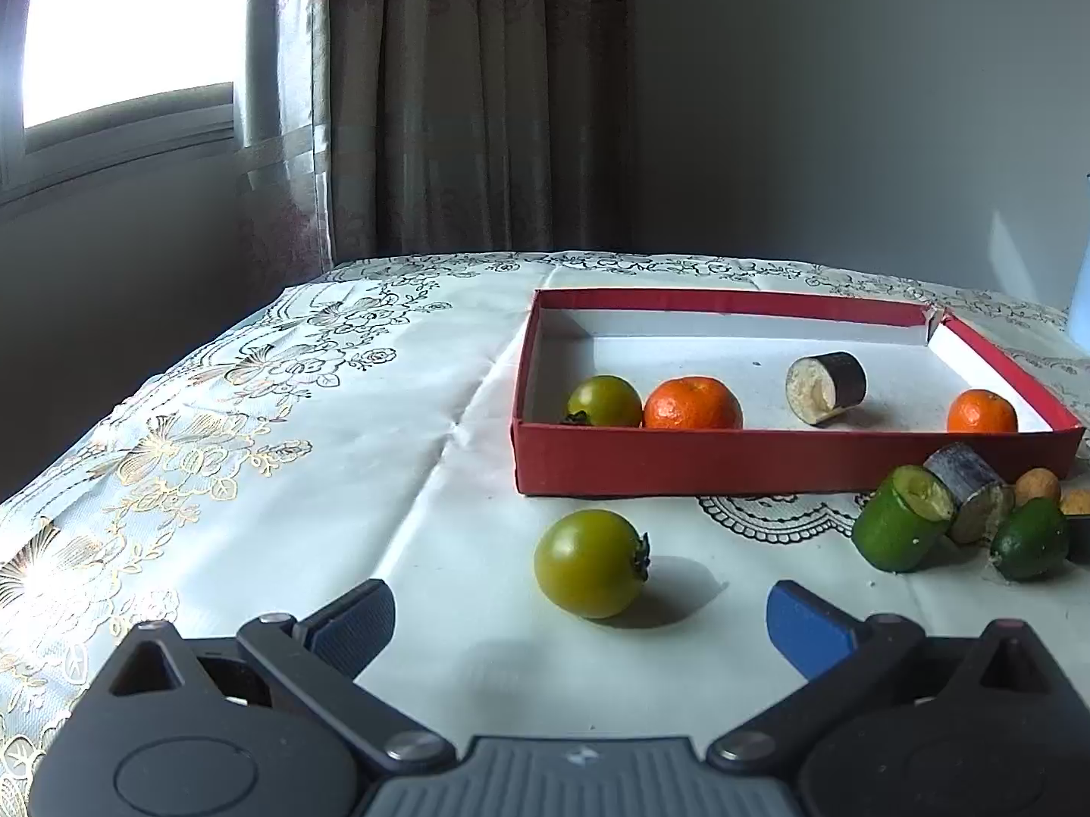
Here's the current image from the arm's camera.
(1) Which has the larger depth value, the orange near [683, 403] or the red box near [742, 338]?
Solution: Looks like the red box.
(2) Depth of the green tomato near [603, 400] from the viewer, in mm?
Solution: 240 mm from the camera.
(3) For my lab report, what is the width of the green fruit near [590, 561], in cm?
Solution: Probably around 3 cm.
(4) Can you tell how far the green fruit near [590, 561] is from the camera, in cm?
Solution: The camera is 16 cm from the green fruit near [590, 561].
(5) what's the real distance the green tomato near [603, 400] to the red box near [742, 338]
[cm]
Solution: It's about 18 cm.
